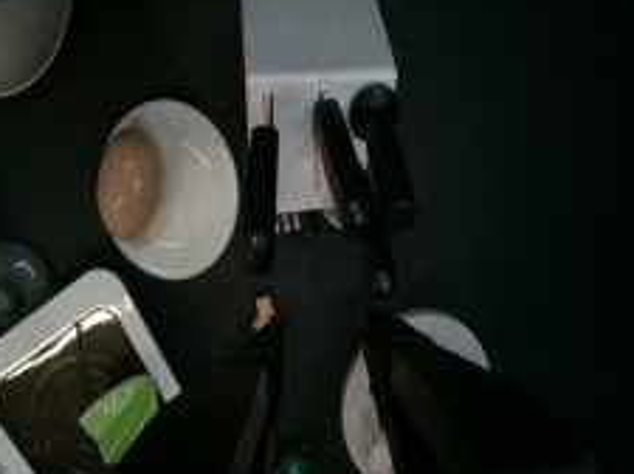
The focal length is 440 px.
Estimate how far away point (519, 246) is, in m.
0.381
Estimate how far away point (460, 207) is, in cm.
36.6
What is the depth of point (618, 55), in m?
0.351
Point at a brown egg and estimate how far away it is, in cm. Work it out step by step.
Pixel: (131, 173)
Opposite edges: (100, 180), (159, 190)
Size in pixels = sqrt((159 - 100)^2 + (190 - 180)^2) = 60 px
Actual size ≈ 3.7 cm
Depth = focal length * actual size / size in pixels = 440 * 3.7 / 60 = 27.1 cm
